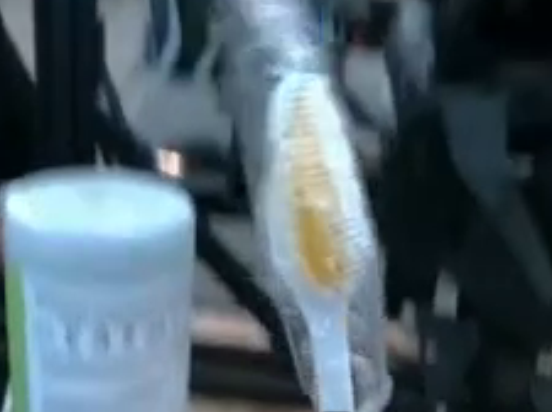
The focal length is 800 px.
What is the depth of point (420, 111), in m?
0.246
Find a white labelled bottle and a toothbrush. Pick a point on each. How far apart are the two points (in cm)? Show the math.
White labelled bottle: pixel (96, 224), depth ≈ 42.5 cm
Toothbrush: pixel (315, 199), depth ≈ 14.4 cm
Difference in the image plane ≈ 10.8 cm
Depth difference = 42.5 − 14.4 = 28.1 cm
Distance = √(difference in the image plane² + depth difference²) = √(10.8² + 28.1²) = 30.1 cm
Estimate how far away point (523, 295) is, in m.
0.218
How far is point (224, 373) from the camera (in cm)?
68.2
